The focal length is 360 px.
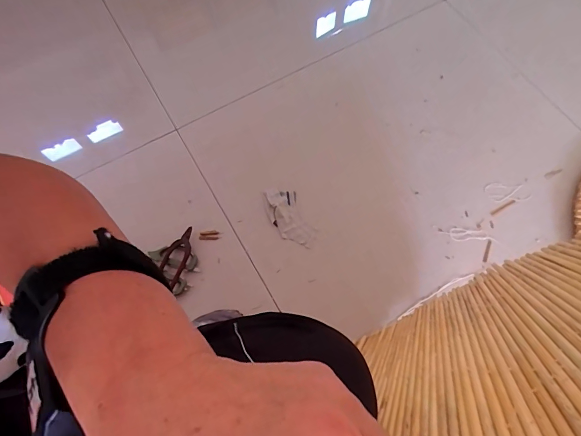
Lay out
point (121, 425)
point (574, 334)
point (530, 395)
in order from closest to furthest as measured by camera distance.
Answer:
point (121, 425) → point (530, 395) → point (574, 334)

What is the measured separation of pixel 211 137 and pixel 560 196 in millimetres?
862

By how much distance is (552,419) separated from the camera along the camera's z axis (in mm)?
210

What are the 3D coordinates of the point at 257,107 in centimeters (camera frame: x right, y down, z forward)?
(-9.3, -31.1, 100.9)

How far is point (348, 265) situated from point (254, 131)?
1.759 ft

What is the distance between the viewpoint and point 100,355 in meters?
0.14

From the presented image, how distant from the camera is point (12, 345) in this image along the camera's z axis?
0.26 meters

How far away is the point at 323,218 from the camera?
0.77 m

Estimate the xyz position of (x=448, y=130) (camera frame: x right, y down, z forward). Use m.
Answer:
(0.385, -0.212, 0.870)

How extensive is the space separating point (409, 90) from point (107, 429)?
954mm

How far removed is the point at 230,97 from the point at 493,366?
2.721 feet

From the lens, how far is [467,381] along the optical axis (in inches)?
12.02

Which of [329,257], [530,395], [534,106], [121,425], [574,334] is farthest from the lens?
[534,106]

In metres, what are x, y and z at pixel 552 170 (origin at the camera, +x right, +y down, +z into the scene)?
(0.598, -0.107, 0.815)

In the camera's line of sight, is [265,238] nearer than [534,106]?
Yes

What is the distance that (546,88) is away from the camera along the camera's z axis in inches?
36.49

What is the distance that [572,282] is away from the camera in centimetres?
35.8

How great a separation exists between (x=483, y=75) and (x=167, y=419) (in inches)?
42.70

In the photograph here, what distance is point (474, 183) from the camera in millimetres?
810

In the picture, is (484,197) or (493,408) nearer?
(493,408)

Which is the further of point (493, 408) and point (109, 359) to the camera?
point (493, 408)

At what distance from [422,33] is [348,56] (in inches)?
8.17

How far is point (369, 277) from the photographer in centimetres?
73.0
